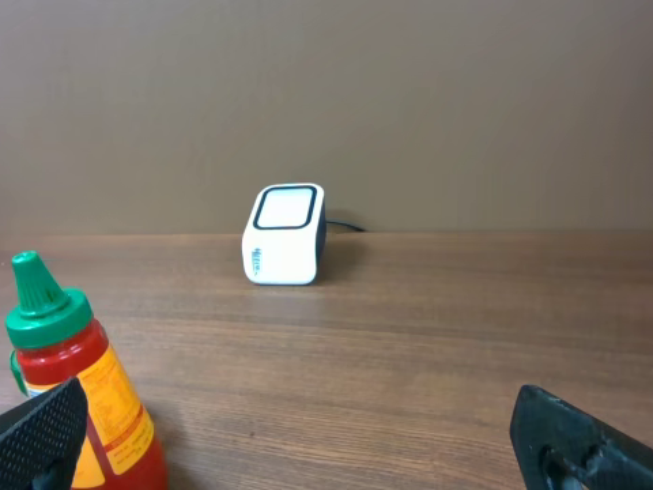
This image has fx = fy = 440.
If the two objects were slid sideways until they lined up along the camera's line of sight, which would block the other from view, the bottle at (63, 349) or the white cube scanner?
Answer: the bottle
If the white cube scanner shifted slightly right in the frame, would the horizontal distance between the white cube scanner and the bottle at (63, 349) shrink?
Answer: no
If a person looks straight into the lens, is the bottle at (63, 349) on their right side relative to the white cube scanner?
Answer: yes
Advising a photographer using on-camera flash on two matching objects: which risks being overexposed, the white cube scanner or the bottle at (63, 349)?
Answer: the bottle
